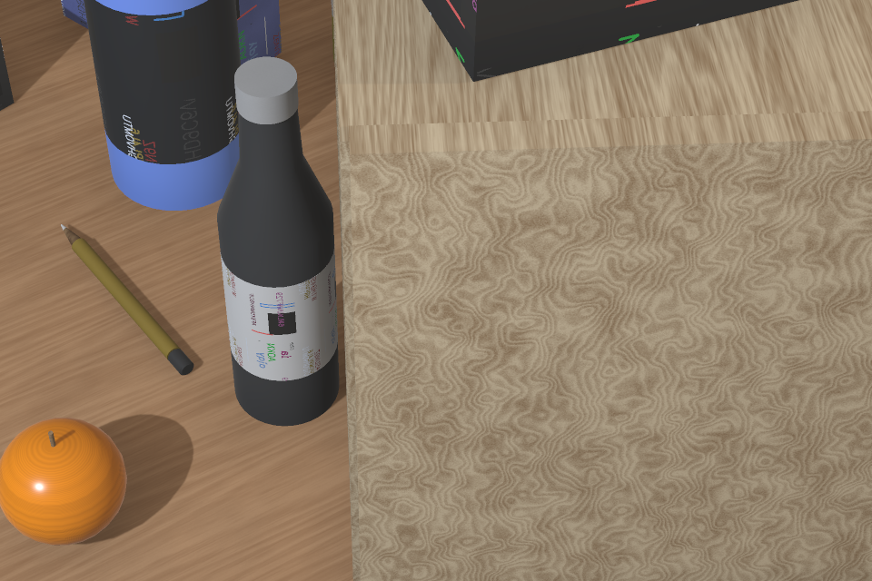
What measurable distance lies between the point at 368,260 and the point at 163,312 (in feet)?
1.196

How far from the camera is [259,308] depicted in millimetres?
917

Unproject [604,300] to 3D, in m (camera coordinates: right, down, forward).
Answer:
(0.071, 0.004, 0.734)

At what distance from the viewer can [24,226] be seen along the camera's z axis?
1.091 metres

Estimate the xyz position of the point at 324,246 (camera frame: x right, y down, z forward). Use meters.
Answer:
(-0.057, -0.023, 0.903)

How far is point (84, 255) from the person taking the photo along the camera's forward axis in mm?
1063

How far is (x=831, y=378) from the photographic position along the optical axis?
0.782 meters

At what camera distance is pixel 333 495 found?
0.956 m

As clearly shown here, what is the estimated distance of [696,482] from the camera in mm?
834

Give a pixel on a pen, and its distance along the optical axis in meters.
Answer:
[130, 303], 1.036 meters

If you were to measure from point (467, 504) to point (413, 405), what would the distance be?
0.265 feet

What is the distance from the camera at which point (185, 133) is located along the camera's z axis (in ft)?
3.470

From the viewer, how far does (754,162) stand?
2.233 ft

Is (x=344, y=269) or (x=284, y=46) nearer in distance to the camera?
(x=344, y=269)

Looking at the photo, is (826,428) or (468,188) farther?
(826,428)

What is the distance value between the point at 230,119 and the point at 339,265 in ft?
0.367

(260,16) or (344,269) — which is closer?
(344,269)

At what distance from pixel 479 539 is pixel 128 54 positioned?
0.361 meters
